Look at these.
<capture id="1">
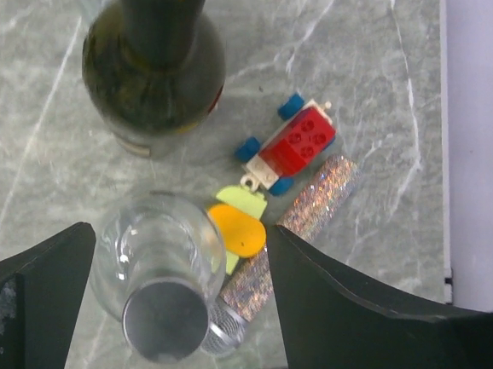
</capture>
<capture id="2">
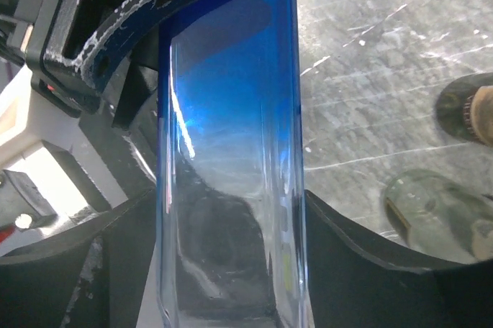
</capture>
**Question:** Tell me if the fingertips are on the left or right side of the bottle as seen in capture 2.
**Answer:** left

